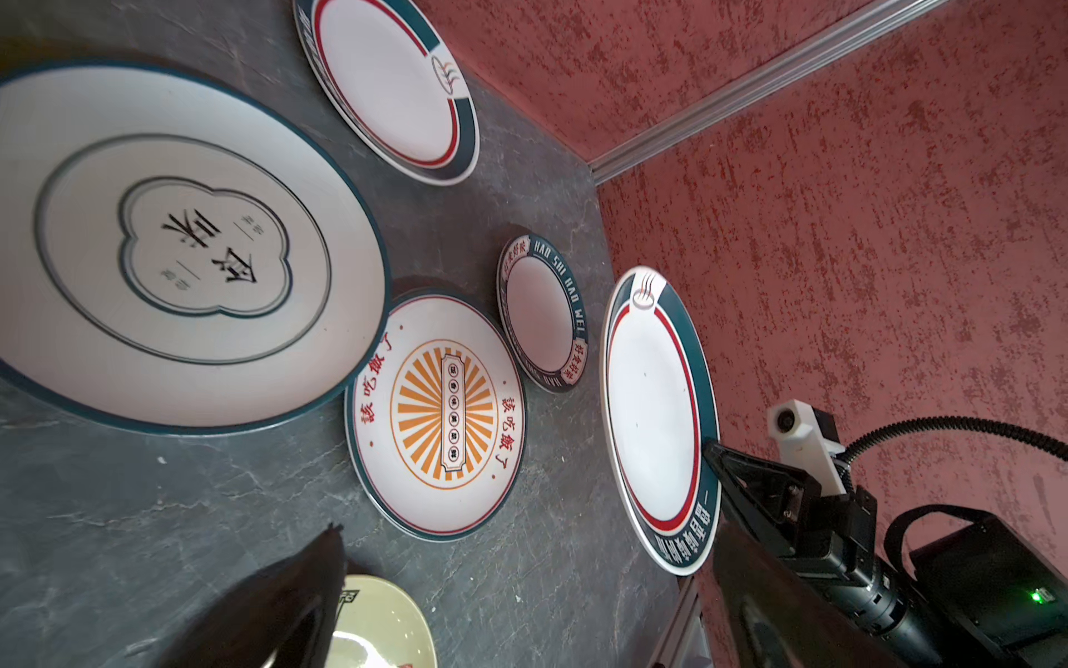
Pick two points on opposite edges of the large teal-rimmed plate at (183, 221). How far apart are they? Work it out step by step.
Physical span ~ 17.6 cm
Edges: (194, 79), (194, 435)
Span in the image = 435 - 79 = 356 px
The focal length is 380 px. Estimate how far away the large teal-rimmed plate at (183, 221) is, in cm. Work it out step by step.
Depth = focal length * physical span / span in the image = 380 * 17.6 / 356 = 18.8 cm
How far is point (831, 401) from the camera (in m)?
0.570
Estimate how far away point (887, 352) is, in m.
0.534
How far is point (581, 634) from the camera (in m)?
0.392
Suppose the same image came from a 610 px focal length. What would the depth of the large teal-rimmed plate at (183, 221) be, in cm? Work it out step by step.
Depth = focal length * physical span / span in the image = 610 * 17.6 / 356 = 30.2 cm
